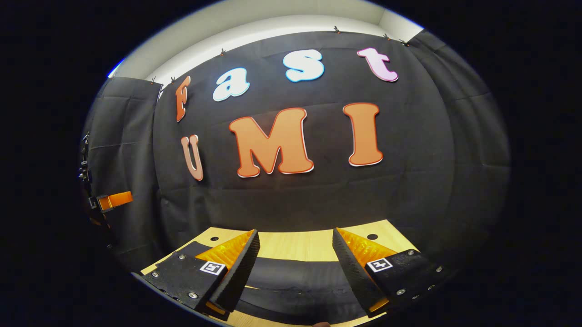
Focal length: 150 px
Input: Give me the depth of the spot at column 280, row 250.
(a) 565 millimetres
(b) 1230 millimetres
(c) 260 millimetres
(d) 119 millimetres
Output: a
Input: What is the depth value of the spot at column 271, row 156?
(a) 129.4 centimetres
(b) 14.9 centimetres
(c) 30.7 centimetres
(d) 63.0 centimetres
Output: d
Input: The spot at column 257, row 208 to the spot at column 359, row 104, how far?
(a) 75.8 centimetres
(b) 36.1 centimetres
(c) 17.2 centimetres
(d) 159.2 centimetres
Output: a
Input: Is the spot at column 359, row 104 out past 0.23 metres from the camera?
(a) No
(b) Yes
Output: b
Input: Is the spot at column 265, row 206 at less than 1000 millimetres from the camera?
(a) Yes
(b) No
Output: a
